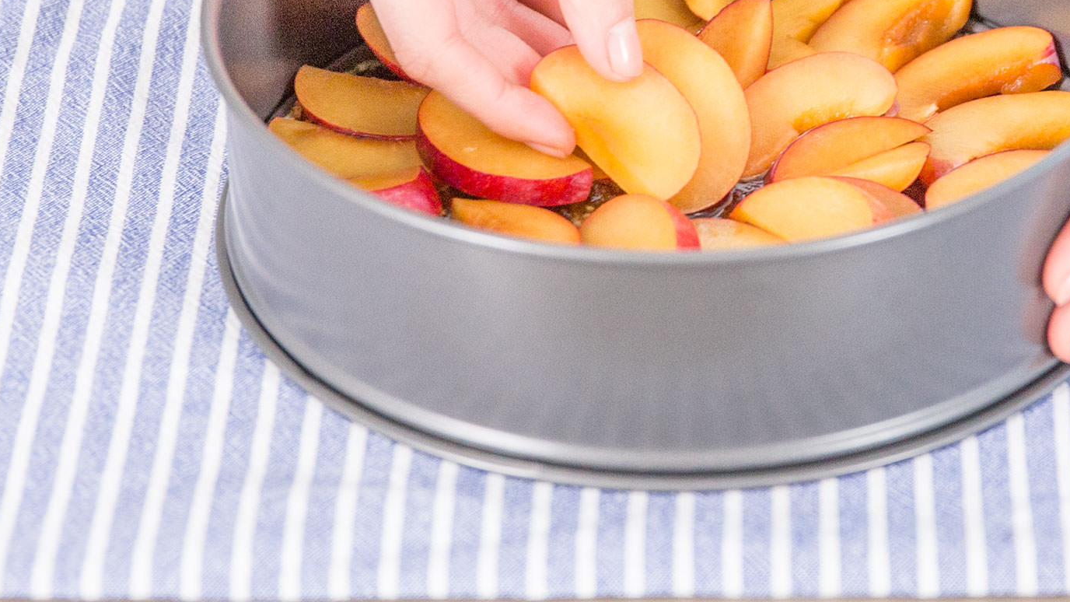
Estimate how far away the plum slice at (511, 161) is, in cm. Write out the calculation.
Edges: (417, 119), (587, 198)
Actual size ≈ 5.4 cm
Size in pixels = √((587 − 417)² + (198 − 119)²) = 187 px
Focal length ≈ 3860 px
Depth = focal length × actual size ÷ size in pixels = 3860 × 5.4 ÷ 187 = 111.5 cm
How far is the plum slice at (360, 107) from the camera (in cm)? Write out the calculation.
Edges: (296, 95), (417, 114)
Actual size ≈ 3.7 cm
Size in pixels = √((417 − 296)² + (114 − 95)²) = 122 px
Depth = focal length × actual size ÷ size in pixels = 3860 × 3.7 ÷ 122 = 117.1 cm
